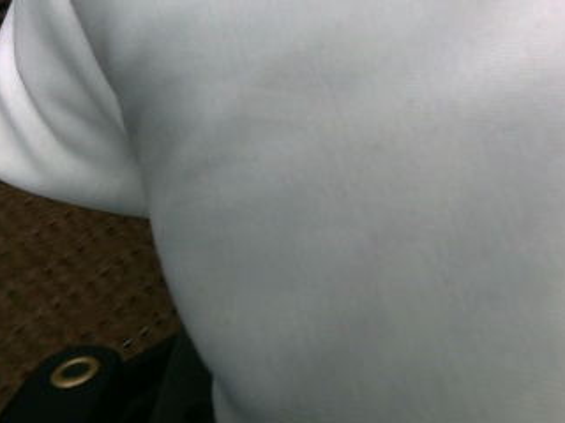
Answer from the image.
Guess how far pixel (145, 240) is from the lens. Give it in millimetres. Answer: Pixel (145, 240) sits about 282 mm away.
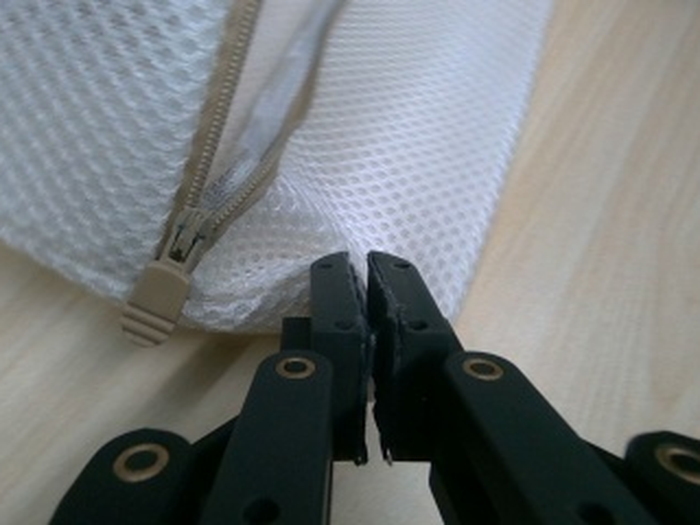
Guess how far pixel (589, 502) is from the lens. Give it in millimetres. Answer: Pixel (589, 502) sits about 48 mm away.
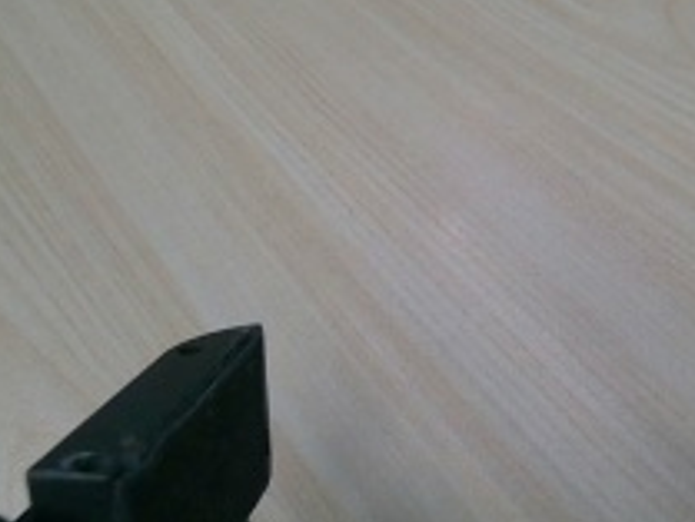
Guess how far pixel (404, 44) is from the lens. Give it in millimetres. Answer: Pixel (404, 44) sits about 187 mm away.
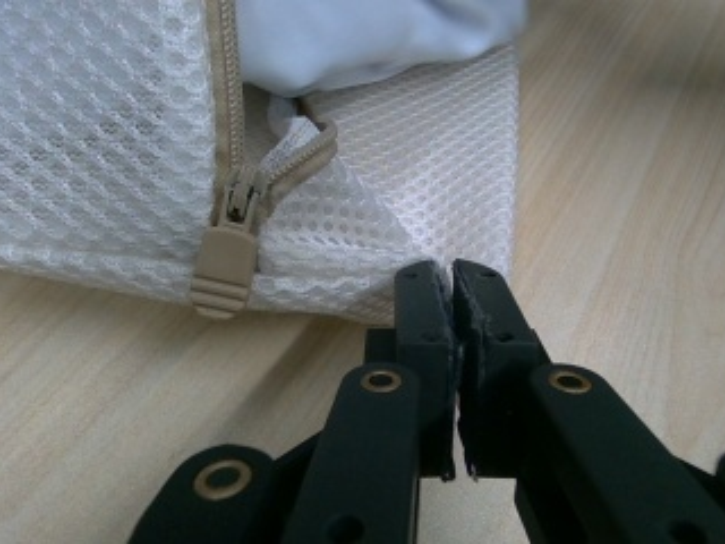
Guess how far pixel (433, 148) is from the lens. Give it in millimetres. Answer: Pixel (433, 148) sits about 138 mm away.
